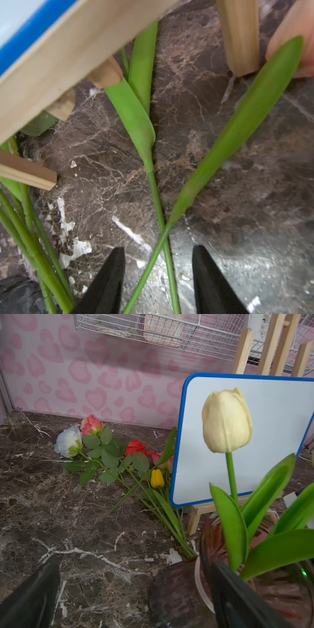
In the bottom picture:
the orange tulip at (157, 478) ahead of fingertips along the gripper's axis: 318 mm
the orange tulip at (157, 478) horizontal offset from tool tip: right by 60 mm
